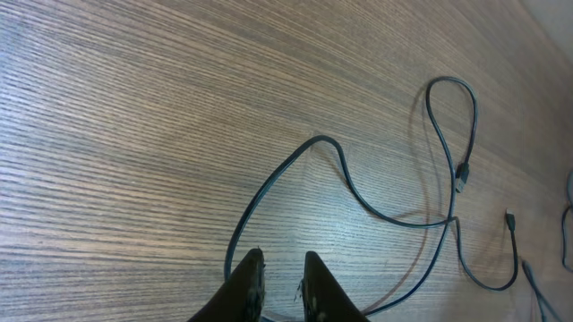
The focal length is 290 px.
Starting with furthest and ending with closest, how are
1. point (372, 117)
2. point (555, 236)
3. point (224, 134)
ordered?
point (555, 236)
point (372, 117)
point (224, 134)

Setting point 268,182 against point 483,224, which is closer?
point 268,182

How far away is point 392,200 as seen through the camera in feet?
0.843

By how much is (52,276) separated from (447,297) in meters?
0.336

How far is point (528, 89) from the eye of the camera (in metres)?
0.421

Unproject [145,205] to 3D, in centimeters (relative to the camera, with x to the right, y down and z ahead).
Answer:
(-7.5, 2.3, 15.3)

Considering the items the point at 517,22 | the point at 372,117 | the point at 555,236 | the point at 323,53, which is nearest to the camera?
the point at 323,53

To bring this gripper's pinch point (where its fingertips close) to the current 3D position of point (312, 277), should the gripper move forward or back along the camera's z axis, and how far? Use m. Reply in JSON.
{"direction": "back", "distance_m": 0.022}

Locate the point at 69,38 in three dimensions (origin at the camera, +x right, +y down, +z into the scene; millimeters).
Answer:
(-103, -59, 136)

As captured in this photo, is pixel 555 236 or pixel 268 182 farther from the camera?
pixel 555 236

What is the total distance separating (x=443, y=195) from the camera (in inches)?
11.81

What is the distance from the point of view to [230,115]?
179 millimetres

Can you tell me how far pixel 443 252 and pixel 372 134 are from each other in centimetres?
15.7

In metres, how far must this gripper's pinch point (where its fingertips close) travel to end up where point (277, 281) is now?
0.110

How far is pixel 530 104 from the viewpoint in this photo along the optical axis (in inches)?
16.69

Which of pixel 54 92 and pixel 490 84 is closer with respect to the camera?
pixel 54 92

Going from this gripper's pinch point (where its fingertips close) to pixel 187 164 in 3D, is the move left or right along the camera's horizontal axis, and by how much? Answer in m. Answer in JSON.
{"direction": "left", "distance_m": 0.055}

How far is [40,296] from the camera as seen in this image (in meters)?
0.130

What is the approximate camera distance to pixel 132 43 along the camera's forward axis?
0.151 m

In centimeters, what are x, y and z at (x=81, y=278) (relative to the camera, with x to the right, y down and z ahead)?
(-9.9, 5.6, 13.7)

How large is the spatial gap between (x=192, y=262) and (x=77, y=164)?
7.8cm

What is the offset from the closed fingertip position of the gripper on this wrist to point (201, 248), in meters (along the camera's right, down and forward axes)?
(-0.049, 0.016, 0.073)

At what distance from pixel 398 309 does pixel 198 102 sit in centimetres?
24.5

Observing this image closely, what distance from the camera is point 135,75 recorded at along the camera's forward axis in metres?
0.151

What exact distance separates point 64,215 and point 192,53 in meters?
0.106

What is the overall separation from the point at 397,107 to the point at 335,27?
0.092 m

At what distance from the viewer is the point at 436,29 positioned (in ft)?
0.976
